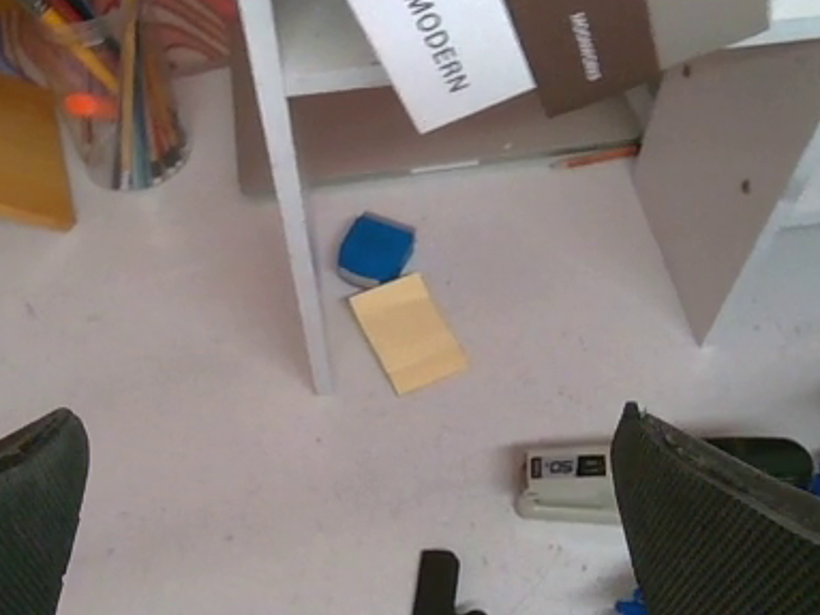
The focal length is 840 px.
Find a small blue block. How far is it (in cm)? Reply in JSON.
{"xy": [380, 247], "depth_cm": 57.0}
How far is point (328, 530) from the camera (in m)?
0.48
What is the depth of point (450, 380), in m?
0.53
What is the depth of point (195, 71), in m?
0.71
